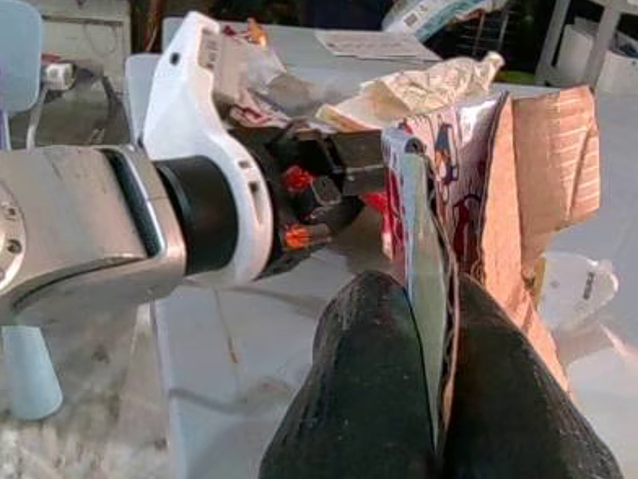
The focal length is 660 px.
estimated depth of the spot at [248, 166]: 256mm
the spot at [427, 466]-to-spot at [21, 56] depth gap: 1099mm
less depth (the spot at [233, 281] vs the spot at [414, 357]): the spot at [414, 357]
front-most of the spot at [550, 121], the spot at [340, 162]: the spot at [550, 121]
3D dist the spot at [233, 281] to the spot at [248, 166]: 46mm
